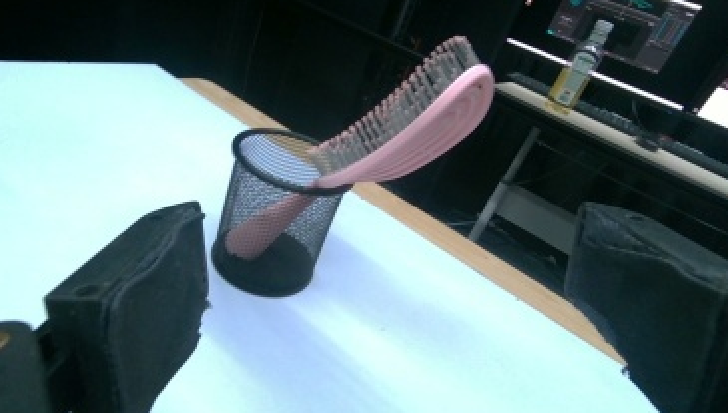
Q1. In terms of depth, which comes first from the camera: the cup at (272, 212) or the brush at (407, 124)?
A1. brush

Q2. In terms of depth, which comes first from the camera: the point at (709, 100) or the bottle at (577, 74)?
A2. bottle at (577, 74)

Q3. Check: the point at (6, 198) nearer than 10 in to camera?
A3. no

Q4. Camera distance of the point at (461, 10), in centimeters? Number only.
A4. 181.6

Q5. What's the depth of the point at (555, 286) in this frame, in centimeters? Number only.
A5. 192.8

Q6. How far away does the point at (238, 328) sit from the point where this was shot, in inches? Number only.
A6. 11.3

